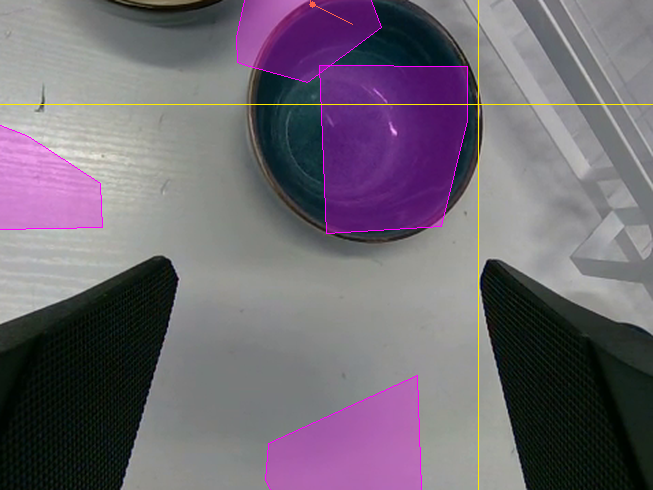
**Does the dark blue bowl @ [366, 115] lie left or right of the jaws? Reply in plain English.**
Relative to the end effector, the dark blue bowl @ [366, 115] falls on the right.

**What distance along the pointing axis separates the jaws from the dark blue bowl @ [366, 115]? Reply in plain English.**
Along where the gripper points, the separation between its tips and the dark blue bowl @ [366, 115] is 19.0 cm.

